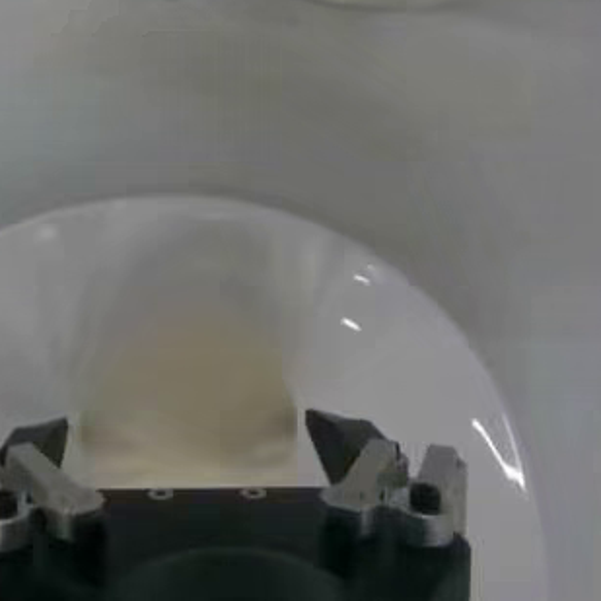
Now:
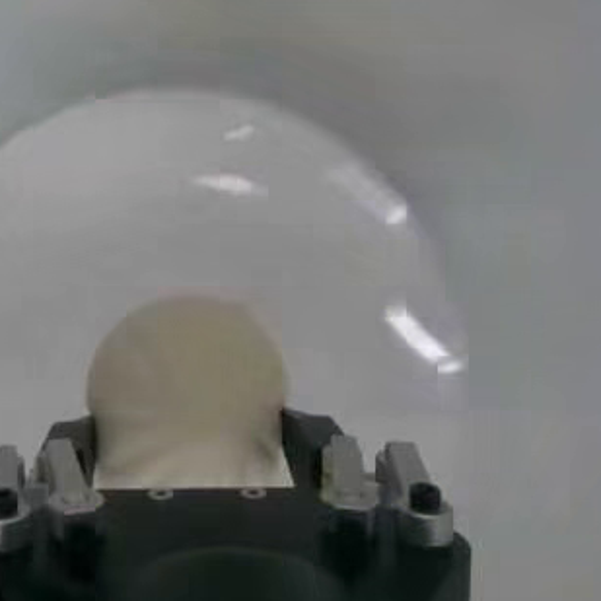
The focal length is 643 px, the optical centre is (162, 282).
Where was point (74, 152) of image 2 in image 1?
[24, 280]
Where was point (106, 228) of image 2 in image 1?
[67, 381]
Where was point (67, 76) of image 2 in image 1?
[23, 157]
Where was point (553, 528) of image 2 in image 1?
out of view
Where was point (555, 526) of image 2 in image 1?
out of view
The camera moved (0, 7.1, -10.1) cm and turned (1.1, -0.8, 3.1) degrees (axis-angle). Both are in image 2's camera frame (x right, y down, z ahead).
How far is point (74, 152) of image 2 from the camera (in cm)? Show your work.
In image 1: (24, 280)
Lens distortion: small
With the camera's turn undone = (24, 280) rotated by (-1.1, 0.8, -3.1) degrees = (34, 300)
Disparity in y = 300 - 152 = 148 px
Pixels from centre = 300 - 282 = 18 px
Depth = (focal length * move down - pixels from centre * move ahead) / disparity = (643 * 7.1 - 18 * (-10.1)) / 148 = (4565.3 - (-181.8)) / 148 = 4747.1 / 148 = 32.1 cm
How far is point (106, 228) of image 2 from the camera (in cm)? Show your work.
In image 1: (67, 381)
Lens distortion: small
With the camera's turn undone = (67, 381) rotated by (-1.1, 0.8, -3.1) degrees = (82, 398)
Disparity in y = 398 - 228 = 170 px
Pixels from centre = 398 - 282 = 116 px
Depth = (focal length * move down - pixels from centre * move ahead) / disparity = (643 * 7.1 - 116 * (-10.1)) / 170 = (4565.3 - (-1171.6)) / 170 = 5736.9 / 170 = 33.7 cm
